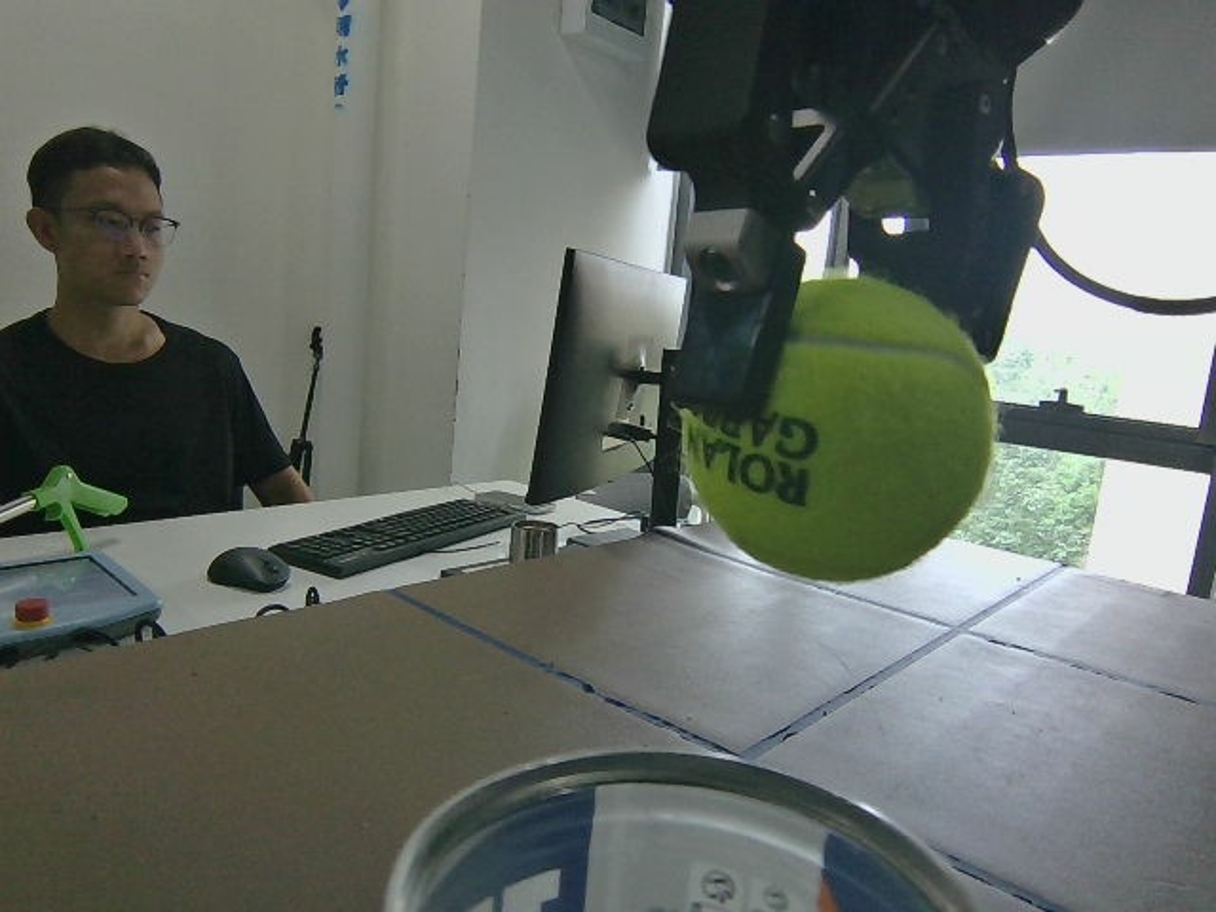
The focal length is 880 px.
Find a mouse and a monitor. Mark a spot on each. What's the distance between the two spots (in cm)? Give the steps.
Mouse: at (242, 569), depth ≈ 110.2 cm
Monitor: at (618, 318), depth ≈ 120.9 cm
Difference across the image ≈ 57.4 cm
Depth difference = 120.9 - 110.2 = 10.7 cm
Straight-line distance = √(difference across the image² + depth difference²) = √(57.4² + 10.7²) = 58.4 cm
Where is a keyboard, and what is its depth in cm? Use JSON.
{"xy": [344, 551], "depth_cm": 122.6}
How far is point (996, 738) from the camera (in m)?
0.64
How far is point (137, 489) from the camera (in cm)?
143.3
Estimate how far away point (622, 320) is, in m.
1.23
